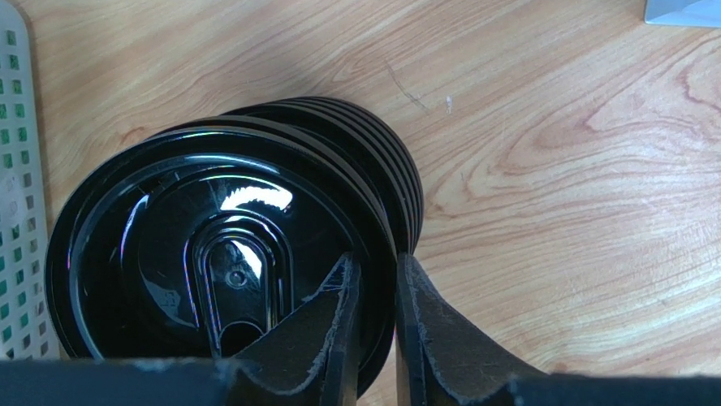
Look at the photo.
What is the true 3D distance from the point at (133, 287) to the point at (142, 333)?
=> 0.6 inches
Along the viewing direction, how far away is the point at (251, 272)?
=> 6.1 inches
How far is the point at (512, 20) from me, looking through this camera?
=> 8.4 inches
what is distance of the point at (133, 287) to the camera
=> 6.2 inches
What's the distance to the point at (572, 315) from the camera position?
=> 9.1 inches
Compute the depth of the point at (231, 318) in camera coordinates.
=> 6.4 inches
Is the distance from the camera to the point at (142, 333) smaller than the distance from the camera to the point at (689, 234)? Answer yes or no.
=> yes
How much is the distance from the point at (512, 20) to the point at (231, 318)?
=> 6.2 inches
